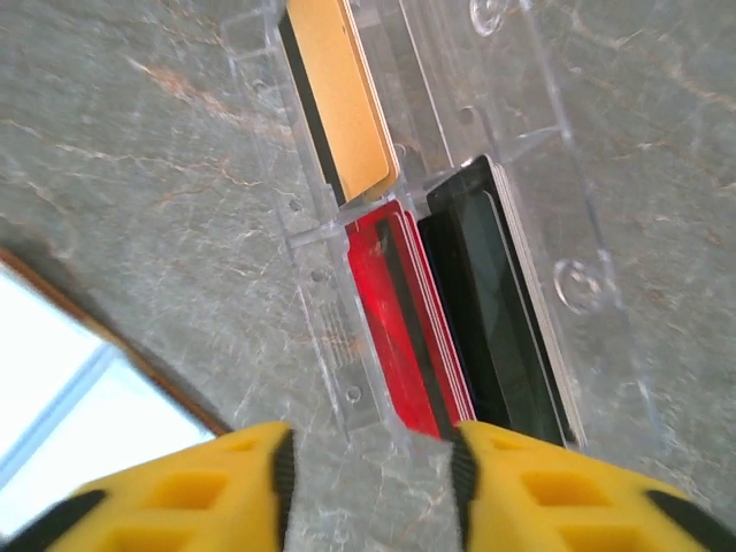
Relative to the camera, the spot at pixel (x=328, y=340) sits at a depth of 0.224m.
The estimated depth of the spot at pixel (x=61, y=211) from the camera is 0.222m.
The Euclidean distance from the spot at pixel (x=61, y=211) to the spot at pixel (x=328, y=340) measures 0.148m.
